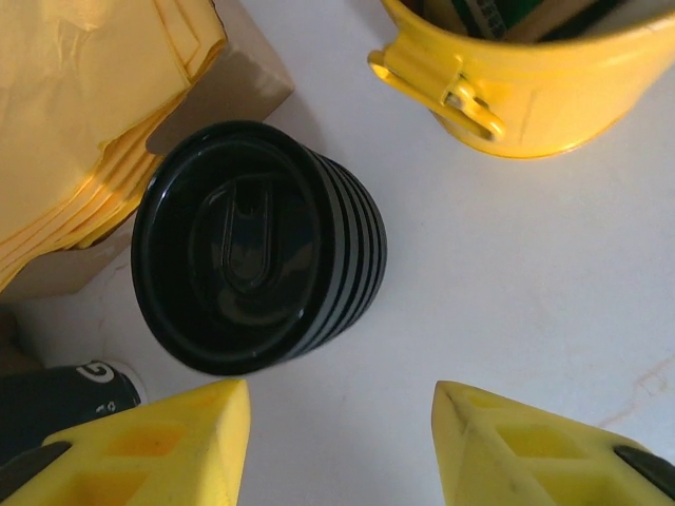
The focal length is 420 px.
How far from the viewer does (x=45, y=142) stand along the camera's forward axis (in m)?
0.207

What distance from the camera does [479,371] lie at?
18.7 cm

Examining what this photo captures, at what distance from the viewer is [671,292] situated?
0.161 metres

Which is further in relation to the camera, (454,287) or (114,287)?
(114,287)

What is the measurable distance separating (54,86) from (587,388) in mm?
283

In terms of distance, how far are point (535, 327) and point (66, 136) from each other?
0.236m

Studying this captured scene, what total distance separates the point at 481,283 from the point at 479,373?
41 millimetres

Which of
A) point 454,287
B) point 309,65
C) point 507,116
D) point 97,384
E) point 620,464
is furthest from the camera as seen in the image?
point 97,384

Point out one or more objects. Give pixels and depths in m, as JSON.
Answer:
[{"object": "yellow cutlery pot", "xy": [527, 84], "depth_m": 0.092}, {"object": "lids", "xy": [253, 258], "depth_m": 0.162}]

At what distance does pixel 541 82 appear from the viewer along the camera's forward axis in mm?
89

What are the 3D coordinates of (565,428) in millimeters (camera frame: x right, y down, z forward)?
(39, 30, 70)

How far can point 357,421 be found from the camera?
209 mm

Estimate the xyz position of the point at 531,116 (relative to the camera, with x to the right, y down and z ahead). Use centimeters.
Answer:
(5.5, -3.8, 11.6)

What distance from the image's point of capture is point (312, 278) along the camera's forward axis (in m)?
0.131

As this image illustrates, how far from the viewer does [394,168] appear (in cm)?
19.8

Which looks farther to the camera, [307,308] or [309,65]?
[309,65]

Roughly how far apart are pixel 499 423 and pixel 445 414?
14 millimetres

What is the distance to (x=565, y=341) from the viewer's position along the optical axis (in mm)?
175
